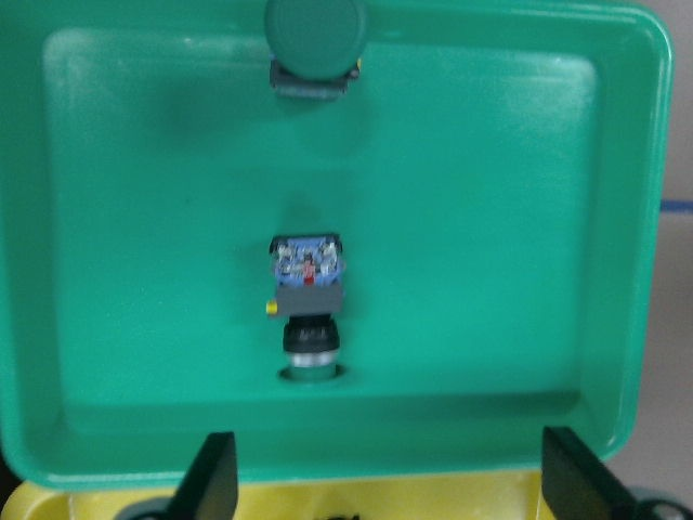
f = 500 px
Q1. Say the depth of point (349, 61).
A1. 0.183m

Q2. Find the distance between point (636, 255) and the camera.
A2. 0.269m

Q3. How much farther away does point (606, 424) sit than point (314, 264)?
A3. 0.045m

